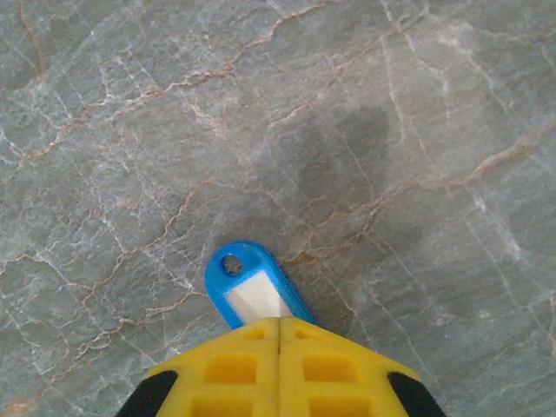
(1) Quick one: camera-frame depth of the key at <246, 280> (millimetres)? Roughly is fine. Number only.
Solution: 93
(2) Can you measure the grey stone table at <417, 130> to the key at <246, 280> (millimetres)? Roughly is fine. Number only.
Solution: 59
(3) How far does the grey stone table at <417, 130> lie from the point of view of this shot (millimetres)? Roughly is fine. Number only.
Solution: 85
